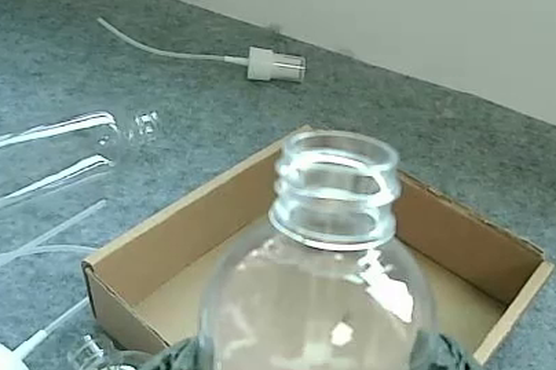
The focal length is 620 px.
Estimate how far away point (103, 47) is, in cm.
45.8
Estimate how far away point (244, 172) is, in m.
0.317
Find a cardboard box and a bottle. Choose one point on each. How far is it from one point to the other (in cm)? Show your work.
Cardboard box: at (149, 275), depth ~ 29.2 cm
Bottle: at (4, 169), depth ~ 34.0 cm
Offset across the image ~ 10.7 cm
Depth offset = 34.0 - 29.2 = 4.8 cm
Distance = sqrt(offset across the image**2 + depth offset**2) = sqrt(10.7**2 + 4.8**2) = 11.7 cm
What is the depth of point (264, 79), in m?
0.449
